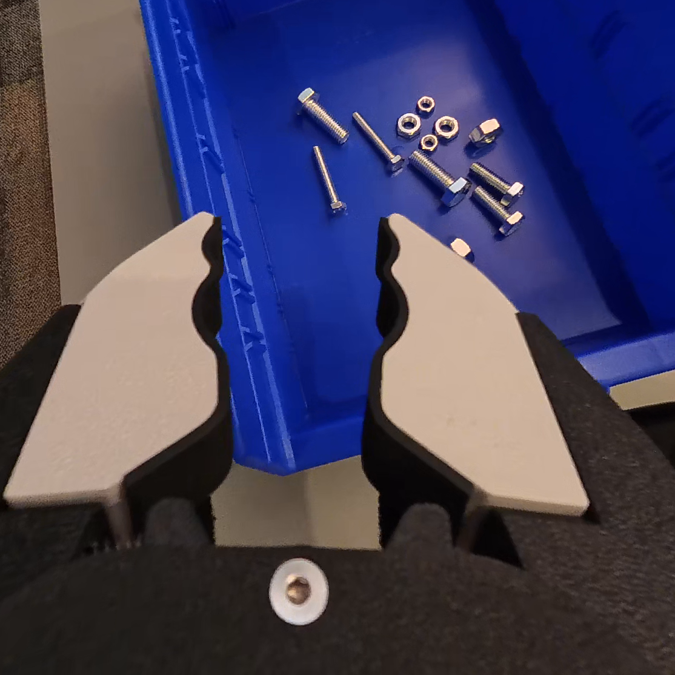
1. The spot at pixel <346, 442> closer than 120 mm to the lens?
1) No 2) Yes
1
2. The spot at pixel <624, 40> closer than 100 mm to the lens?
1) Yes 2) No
2
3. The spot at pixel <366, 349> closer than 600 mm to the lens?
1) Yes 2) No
1
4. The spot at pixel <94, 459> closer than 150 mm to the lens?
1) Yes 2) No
1
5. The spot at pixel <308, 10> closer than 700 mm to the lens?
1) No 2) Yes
2
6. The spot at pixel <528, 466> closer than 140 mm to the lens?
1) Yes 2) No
1
